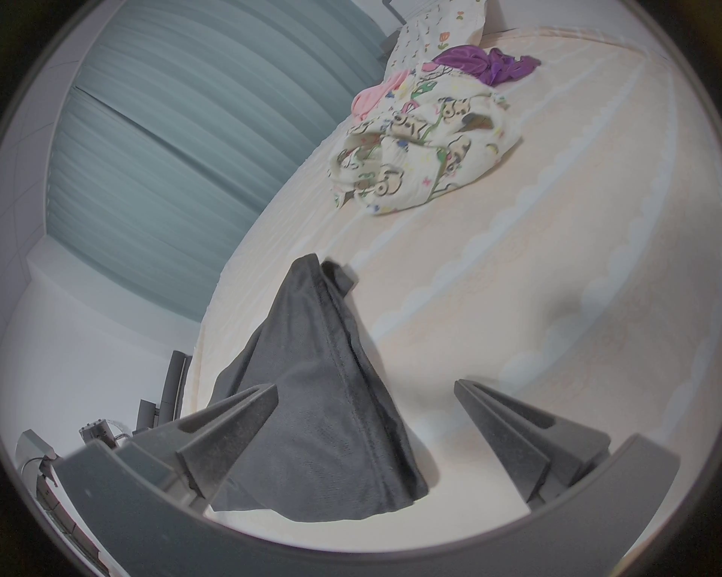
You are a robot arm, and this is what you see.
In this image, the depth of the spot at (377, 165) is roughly 21 centimeters.
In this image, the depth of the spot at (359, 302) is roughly 17 centimeters.
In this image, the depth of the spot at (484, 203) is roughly 13 centimeters.
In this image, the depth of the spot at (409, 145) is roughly 18 centimeters.
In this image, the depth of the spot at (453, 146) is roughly 14 centimeters.
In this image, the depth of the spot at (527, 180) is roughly 11 centimeters.
